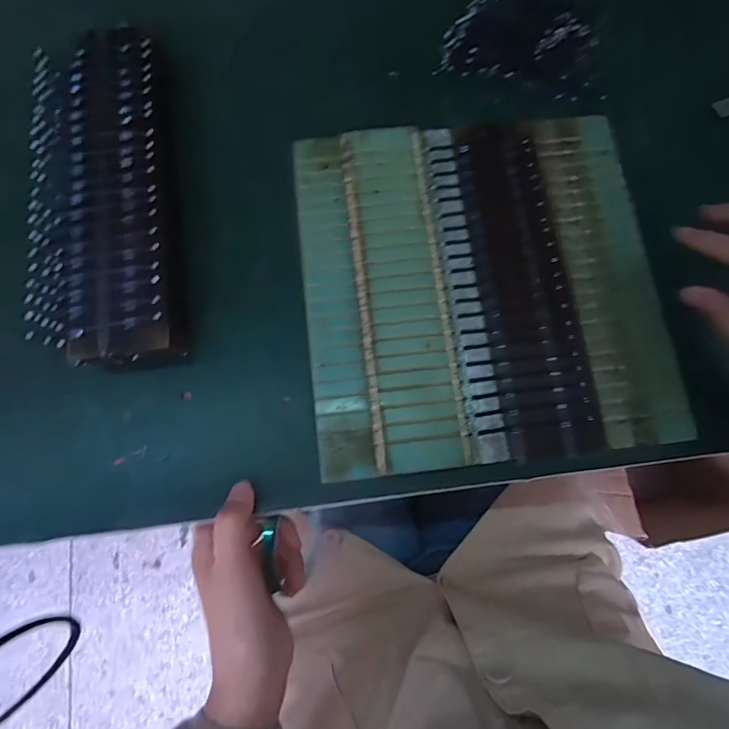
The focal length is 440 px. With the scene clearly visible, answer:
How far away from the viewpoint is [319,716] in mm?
353

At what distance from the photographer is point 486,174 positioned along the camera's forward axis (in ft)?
1.149

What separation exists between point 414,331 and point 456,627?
221 mm

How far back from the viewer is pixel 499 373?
0.314m

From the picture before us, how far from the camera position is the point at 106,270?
296mm

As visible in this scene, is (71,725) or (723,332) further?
(71,725)

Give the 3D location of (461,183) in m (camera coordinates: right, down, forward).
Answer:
(0.077, -0.143, 0.349)

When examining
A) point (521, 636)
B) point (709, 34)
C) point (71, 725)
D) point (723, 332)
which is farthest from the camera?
point (71, 725)

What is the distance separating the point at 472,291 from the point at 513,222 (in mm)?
68

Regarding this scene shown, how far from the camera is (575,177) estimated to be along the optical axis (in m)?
0.357

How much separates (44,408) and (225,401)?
12.3 centimetres

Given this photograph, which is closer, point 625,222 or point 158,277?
point 158,277

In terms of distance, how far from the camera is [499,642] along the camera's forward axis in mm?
317

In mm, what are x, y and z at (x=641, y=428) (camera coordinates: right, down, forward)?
(193, 44, 308)

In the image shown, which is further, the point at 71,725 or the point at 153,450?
the point at 71,725

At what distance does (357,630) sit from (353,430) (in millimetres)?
201

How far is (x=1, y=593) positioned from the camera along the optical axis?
3.118ft

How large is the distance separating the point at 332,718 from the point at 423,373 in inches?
10.99

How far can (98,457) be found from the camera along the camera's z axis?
0.299 meters

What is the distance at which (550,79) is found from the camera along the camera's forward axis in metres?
0.377

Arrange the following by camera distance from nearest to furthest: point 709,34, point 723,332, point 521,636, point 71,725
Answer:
point 723,332, point 521,636, point 709,34, point 71,725

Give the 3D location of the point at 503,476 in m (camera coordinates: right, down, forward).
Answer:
(0.095, 0.076, 0.301)

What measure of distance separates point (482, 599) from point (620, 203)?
338 millimetres
